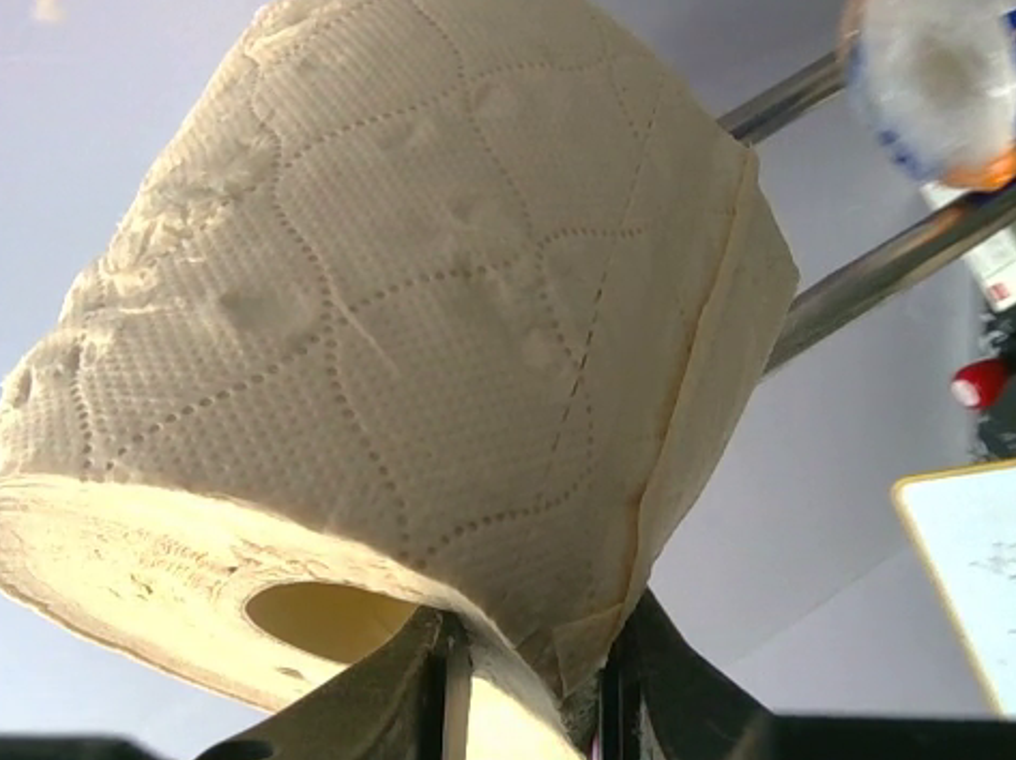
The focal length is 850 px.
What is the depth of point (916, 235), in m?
0.397
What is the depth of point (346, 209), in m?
0.102
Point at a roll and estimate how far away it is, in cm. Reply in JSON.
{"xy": [417, 342], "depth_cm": 9.7}
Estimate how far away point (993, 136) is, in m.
0.347
